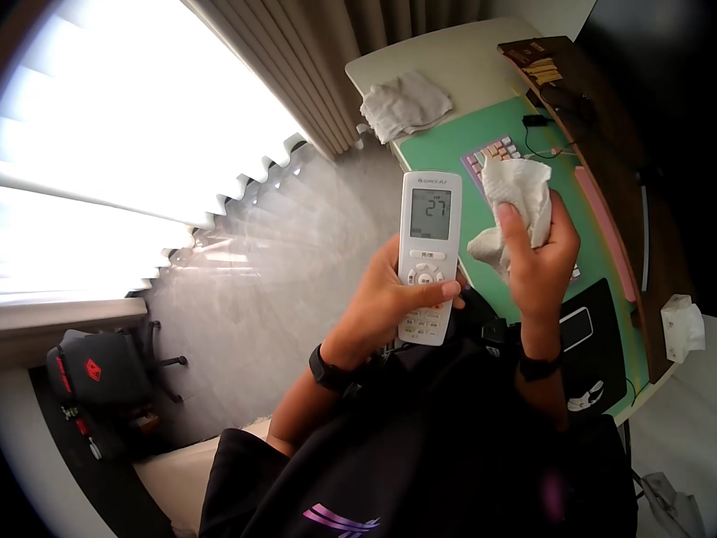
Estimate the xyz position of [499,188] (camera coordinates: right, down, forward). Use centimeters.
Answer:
(11.3, -6.7, 19.7)

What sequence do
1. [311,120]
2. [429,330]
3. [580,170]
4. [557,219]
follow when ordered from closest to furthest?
[557,219]
[429,330]
[580,170]
[311,120]

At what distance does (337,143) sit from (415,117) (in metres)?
0.759

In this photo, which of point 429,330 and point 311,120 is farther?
point 311,120

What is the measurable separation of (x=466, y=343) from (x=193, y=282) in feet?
6.339

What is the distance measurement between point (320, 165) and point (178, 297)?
55.28 inches

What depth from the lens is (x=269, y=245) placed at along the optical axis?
1604 mm

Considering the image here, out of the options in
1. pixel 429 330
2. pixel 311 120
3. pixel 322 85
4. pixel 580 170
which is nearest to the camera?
pixel 429 330

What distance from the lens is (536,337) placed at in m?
0.221

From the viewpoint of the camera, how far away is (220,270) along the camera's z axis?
168.0 centimetres

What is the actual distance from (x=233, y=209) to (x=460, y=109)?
1.553 metres

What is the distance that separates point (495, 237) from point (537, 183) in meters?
0.068

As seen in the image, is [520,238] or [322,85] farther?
[322,85]

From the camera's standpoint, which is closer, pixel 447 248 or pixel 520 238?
pixel 520 238

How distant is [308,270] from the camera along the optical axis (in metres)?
1.566

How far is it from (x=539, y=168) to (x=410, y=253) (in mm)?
135

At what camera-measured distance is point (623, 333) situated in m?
0.487

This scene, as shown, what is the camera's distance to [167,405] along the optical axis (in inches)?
63.12

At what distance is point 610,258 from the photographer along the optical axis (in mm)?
508

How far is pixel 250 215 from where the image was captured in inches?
65.29

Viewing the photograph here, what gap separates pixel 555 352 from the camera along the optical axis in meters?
0.221

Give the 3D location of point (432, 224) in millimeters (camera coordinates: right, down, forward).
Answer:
(65, -40, 237)

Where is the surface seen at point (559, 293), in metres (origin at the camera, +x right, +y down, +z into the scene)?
(0.175, 0.021, 0.195)
